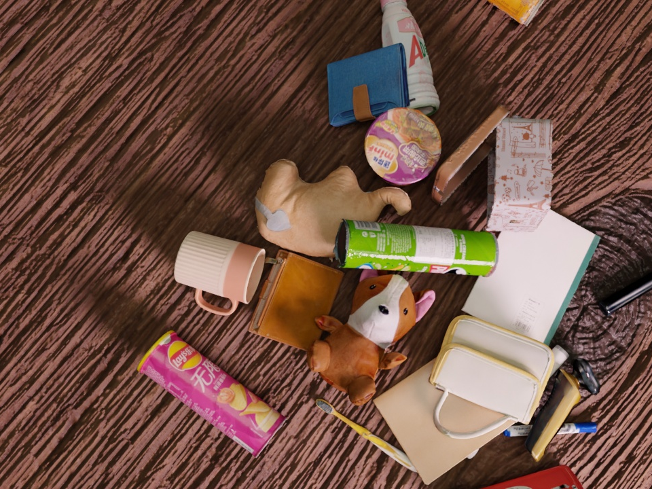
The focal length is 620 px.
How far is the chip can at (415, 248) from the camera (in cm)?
90.8
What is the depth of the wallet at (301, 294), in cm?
92.5
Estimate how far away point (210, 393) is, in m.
0.858
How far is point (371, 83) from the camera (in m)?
0.924
